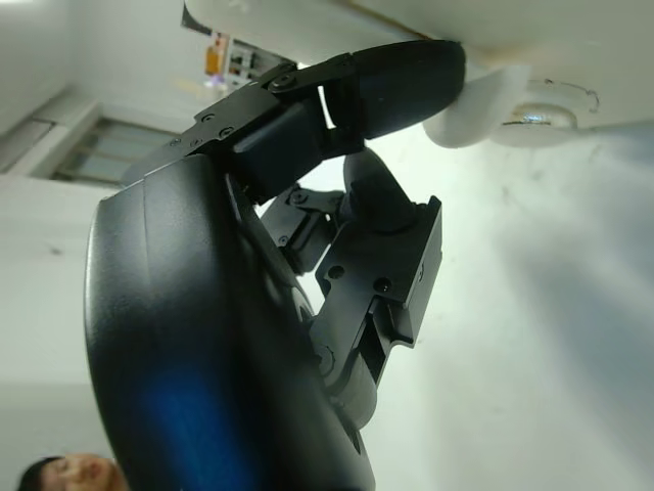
The spot at (x=24, y=353) has a depth from the camera of 1480mm.
The scene depth at the spot at (x=75, y=380) is 1469mm.
The scene depth at the spot at (x=563, y=423) is 117mm.
The spot at (x=456, y=300) is at a depth of 165mm.
Of the two, the spot at (x=573, y=272) and the spot at (x=177, y=122), the one nearest the camera is the spot at (x=573, y=272).
The image puts the spot at (x=624, y=390) at a depth of 100mm.
Measured in 3D, the distance from the spot at (x=456, y=300) to the spot at (x=177, y=122) is 3800mm.
